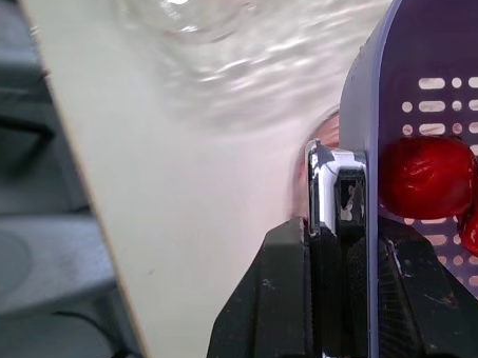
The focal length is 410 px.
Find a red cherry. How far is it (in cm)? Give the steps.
Pixel: (428, 173)
Endpoints: (428, 137), (428, 218)
Apparent size = 218 − 137 = 81 px
Real size ≈ 2.1 cm
Distance from the camera = focal length × real size ÷ apparent size = 410 × 2.1 ÷ 81 = 10.6 cm
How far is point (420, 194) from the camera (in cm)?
10.1
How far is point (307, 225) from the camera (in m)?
0.084
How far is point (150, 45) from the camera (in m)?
0.245
